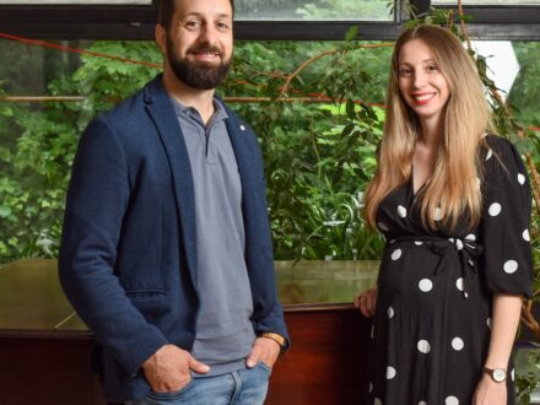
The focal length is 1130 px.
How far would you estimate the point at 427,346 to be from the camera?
2.36 metres

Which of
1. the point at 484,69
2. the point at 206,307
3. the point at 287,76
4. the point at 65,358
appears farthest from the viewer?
the point at 287,76

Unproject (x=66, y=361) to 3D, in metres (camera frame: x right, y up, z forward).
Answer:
(-0.45, -0.36, 2.53)

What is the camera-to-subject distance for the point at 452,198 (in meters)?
2.33

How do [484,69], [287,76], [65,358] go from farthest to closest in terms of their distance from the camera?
[287,76], [484,69], [65,358]

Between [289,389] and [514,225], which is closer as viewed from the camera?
[514,225]

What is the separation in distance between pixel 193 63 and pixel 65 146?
9.91 ft

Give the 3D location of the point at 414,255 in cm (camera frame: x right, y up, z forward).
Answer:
(31, -11, 240)

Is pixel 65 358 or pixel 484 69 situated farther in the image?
pixel 484 69

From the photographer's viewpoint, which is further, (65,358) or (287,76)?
(287,76)

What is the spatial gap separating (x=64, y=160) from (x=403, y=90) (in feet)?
9.66

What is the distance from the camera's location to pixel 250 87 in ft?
16.2

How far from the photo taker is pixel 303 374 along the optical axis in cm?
273

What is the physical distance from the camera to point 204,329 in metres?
2.15

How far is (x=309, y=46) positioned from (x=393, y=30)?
0.40 meters

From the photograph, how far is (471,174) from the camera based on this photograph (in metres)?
2.32

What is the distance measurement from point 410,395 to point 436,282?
25cm

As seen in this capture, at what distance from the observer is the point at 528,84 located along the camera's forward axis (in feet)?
16.3

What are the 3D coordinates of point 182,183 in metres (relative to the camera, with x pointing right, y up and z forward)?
(-0.16, 0.04, 2.11)

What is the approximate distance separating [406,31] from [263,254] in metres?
0.62

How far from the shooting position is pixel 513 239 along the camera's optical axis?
2.31 m

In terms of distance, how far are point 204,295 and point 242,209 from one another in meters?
0.21

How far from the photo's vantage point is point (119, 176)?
2049 millimetres
